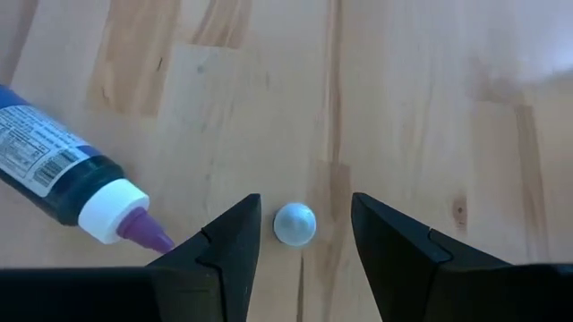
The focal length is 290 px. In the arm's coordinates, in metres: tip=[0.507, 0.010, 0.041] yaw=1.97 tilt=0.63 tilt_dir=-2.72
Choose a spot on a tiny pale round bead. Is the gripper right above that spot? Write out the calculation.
Tiny pale round bead: pixel (294, 223)
Going straight down, the gripper lands at: (307, 217)
Error right in the picture ~ -0.007 m
Error up in the picture ~ -0.003 m
Picture right, in the arm's axes = (cos(yaw), sin(yaw)) = (cos(1.97), sin(1.97)) = (-0.389, 0.921)
Picture up, in the arm's axes = (-sin(yaw), cos(yaw)) = (-0.921, -0.389)
Move = error right * picture right + error up * picture up = -0.007 * (-0.389, 0.921) + (-0.003) * (-0.921, -0.389) = (0.005, -0.005) m
New position = tip + move = (0.507, 0.010) + (0.005, -0.005) = (0.512, 0.005) m
Length of the move = sqrt(0.005**2 + (-0.005)**2) = 0.007 m
Lined up (within 0.02 m)? 0.007 < 0.02, so yes
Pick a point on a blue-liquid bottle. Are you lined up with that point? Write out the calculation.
Blue-liquid bottle: pixel (62, 179)
Going straight down, the gripper lands at: (307, 217)
Error right in the picture ~ -0.104 m
Error up in the picture ~ 0.013 m
Picture right, in the arm's axes = (cos(yaw), sin(yaw)) = (cos(1.97), sin(1.97)) = (-0.389, 0.921)
Picture up, in the arm's axes = (-sin(yaw), cos(yaw)) = (-0.921, -0.389)
Move = error right * picture right + error up * picture up = -0.104 * (-0.389, 0.921) + 0.013 * (-0.921, -0.389) = (0.028, -0.101) m
New position = tip + move = (0.507, 0.010) + (0.028, -0.101) = (0.535, -0.091) m
Length of the move = sqrt(0.028**2 + (-0.101)**2) = 0.105 m
Lined up (within 0.02 m)? 0.105 >= 0.02, so no
